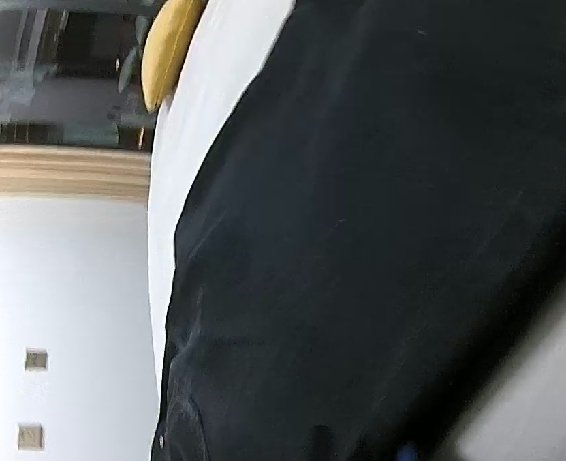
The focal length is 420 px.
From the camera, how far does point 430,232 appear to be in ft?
0.381

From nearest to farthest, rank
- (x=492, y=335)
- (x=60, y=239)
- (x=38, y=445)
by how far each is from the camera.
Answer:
(x=492, y=335), (x=38, y=445), (x=60, y=239)

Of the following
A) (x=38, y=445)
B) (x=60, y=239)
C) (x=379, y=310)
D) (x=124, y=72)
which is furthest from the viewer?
(x=124, y=72)

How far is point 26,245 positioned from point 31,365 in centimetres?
91.5

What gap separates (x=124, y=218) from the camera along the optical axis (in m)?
2.594

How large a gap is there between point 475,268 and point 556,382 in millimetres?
37

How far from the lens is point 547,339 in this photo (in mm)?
76

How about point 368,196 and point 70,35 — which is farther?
point 70,35

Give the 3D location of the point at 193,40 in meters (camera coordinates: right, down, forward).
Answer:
(-0.281, -0.569, 1.150)

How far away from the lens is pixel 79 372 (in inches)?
59.30

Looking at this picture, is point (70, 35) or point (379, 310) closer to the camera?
point (379, 310)

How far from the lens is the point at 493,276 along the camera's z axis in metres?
0.092

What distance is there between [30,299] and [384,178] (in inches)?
82.59

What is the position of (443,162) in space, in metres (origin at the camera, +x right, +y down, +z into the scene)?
(0.045, -0.021, 0.116)

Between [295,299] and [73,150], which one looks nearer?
[295,299]

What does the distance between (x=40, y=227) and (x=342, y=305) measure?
2.630 meters

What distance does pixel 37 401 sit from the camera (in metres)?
1.322

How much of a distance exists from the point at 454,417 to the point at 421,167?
74 millimetres

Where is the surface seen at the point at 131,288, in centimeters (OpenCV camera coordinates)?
(-78.0, 25.8, 205.8)

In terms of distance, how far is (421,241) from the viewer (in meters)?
0.118

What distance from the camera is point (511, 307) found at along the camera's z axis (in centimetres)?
8.7

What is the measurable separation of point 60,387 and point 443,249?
1.704 metres

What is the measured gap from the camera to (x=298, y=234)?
0.177m
